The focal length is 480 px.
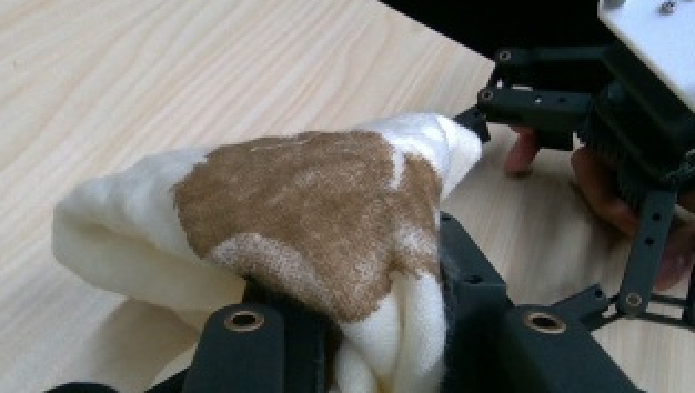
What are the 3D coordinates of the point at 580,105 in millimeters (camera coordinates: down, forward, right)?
(-41, 224, 105)

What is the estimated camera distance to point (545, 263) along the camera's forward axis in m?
0.245

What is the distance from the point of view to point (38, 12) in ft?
0.822

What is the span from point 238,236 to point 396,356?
3.4cm

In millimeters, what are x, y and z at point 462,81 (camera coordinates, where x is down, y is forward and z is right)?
(-75, 322, 75)

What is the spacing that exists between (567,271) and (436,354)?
0.194 metres

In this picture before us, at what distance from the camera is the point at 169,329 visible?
6.74 inches

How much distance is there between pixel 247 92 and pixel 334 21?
0.323 ft

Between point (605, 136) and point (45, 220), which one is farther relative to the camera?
point (605, 136)

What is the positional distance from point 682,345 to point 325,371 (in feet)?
0.764

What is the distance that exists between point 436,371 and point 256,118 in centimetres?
19.5

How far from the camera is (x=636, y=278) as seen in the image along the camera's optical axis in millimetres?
189

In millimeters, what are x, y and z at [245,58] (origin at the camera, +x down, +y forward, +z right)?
(-78, 276, -59)

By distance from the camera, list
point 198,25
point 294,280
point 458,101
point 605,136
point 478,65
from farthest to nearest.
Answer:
1. point 478,65
2. point 458,101
3. point 198,25
4. point 605,136
5. point 294,280

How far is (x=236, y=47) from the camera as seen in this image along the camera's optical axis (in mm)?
279

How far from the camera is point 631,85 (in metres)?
0.180

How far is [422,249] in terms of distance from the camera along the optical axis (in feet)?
0.273

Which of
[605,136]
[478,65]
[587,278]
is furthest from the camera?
[478,65]

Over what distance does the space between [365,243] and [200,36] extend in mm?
234

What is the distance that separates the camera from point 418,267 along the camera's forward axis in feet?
0.267

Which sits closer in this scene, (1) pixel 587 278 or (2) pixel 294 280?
(2) pixel 294 280

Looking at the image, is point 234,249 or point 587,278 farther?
point 587,278

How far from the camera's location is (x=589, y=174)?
10.55 inches
